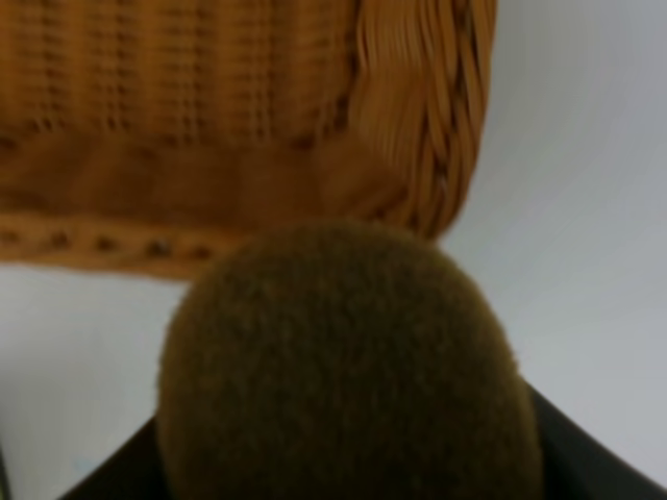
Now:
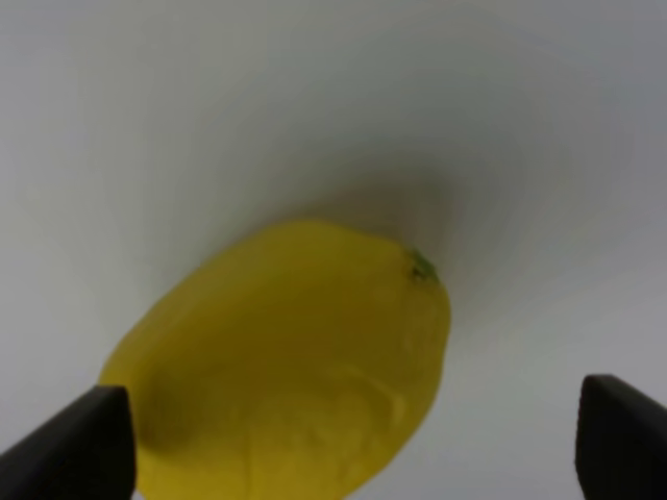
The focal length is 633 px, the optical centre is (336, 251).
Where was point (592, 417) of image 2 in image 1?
on the gripper
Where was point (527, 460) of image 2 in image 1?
out of view
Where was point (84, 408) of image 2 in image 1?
on the gripper
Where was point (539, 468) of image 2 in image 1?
out of view
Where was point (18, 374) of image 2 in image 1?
out of view
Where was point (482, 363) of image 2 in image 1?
out of view
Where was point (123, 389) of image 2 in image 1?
on the gripper
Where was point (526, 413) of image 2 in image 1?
out of view
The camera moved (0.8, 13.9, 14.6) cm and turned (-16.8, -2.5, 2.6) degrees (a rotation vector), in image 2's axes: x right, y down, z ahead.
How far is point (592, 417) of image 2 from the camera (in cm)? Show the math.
In image 1: it moves with the camera, so can't triangulate
Depth by eye ≈ 11.3 cm
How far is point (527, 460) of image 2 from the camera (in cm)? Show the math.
In image 1: out of view, so can't triangulate
Depth by eye ≈ 20.3 cm
